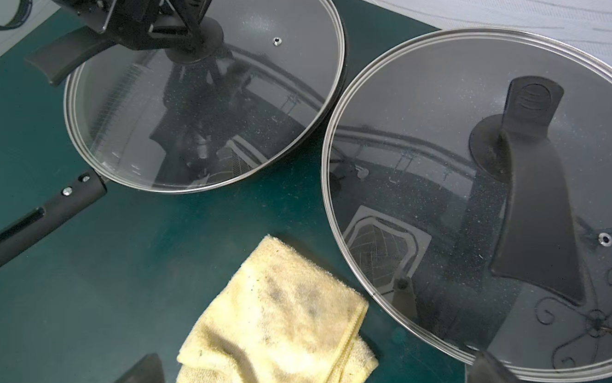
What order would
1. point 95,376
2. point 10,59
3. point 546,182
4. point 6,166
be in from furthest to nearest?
point 10,59 → point 6,166 → point 95,376 → point 546,182

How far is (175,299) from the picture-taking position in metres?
0.339

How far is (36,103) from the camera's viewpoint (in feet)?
1.606

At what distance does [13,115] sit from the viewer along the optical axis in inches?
19.06

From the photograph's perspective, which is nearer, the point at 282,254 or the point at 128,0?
the point at 128,0

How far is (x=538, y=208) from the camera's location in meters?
0.170

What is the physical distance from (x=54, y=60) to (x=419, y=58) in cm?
34.5

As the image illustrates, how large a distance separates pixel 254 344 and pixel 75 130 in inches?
10.86

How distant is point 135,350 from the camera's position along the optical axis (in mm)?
321

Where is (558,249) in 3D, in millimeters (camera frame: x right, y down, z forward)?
(130, 28, 158)

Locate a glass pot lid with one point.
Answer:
(257, 83)

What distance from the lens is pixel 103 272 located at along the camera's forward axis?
0.360 meters

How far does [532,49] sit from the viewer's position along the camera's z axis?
12.82 inches

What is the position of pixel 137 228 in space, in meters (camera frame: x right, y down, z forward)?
(-0.206, 0.043, 0.380)

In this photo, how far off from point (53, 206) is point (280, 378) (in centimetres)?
25.9

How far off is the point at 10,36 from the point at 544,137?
2.666 ft

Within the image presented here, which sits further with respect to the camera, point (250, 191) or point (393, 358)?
point (250, 191)

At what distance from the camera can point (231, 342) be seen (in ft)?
1.001
